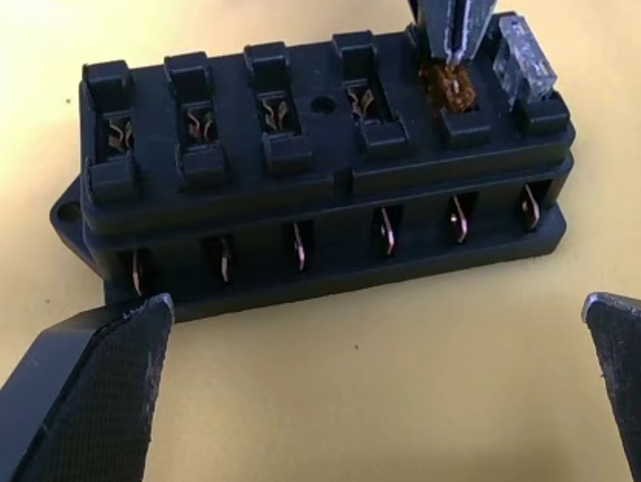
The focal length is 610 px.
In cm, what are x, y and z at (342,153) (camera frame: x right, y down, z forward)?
(0.4, -1.7, 12.1)

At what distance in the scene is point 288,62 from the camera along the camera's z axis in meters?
0.129

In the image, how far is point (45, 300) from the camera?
0.444ft

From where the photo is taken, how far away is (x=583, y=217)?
0.491 feet

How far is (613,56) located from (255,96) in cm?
11.2

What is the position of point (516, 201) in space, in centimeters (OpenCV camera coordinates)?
(4.3, -0.9, 13.5)

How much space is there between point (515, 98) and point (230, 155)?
0.059 metres

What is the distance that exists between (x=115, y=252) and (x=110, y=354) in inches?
1.67

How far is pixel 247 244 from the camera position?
0.125 metres

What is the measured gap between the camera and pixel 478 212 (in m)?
0.134

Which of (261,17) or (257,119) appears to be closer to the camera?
(257,119)

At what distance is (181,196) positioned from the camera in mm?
115

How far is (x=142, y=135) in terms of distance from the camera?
11.8 cm

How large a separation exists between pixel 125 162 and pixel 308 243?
4.0 cm

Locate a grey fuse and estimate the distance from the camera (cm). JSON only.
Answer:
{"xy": [525, 56], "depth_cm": 12.4}

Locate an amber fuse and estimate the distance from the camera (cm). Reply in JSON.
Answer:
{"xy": [450, 85], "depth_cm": 12.5}

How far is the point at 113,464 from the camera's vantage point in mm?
75

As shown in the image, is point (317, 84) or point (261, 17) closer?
point (317, 84)
